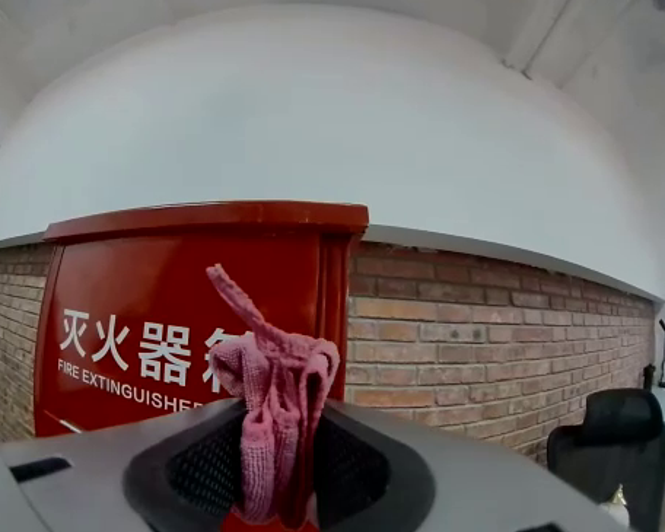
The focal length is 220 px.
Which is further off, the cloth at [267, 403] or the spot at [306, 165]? the spot at [306, 165]
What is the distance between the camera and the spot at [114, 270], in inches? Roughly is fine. around 5 inches
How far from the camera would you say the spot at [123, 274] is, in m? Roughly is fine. around 0.13 metres
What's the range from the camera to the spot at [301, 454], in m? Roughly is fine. around 0.07 metres
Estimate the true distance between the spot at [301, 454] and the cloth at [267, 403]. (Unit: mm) around 29 millimetres
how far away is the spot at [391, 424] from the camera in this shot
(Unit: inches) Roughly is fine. around 3 inches
